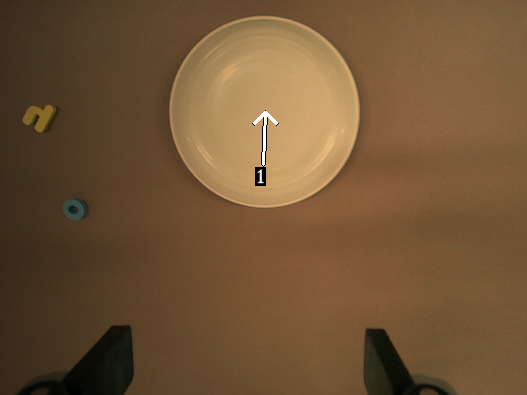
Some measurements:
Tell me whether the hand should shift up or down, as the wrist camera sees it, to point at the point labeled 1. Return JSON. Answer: {"answer": "up"}
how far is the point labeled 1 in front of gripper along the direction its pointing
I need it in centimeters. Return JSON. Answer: {"answer_cm": 28.6}
